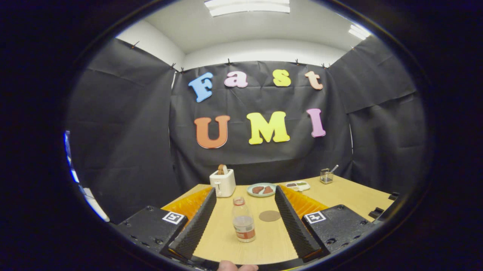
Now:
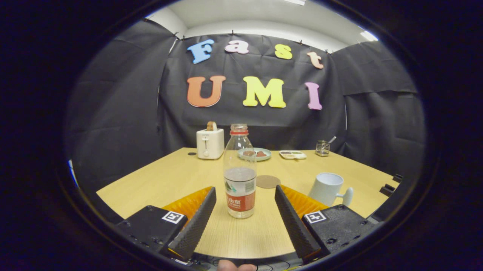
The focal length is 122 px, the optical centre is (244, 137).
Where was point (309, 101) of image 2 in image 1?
[313, 129]
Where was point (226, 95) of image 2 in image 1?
[233, 135]
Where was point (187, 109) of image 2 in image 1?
[198, 151]
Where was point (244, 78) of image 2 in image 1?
[247, 115]
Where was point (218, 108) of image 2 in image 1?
[226, 149]
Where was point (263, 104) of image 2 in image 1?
[268, 140]
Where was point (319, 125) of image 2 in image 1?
[324, 150]
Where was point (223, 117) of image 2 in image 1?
[232, 157]
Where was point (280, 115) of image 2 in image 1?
[285, 148]
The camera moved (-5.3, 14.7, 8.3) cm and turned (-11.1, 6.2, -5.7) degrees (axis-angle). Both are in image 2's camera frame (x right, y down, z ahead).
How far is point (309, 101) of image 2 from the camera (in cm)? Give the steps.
Match in image 1: (313, 129)
Lens distortion: too large to triangulate
Depth by eye ≈ 92.2 cm
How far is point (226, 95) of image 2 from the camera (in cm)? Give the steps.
Match in image 1: (233, 135)
Lens distortion: too large to triangulate
Depth by eye ≈ 89.5 cm
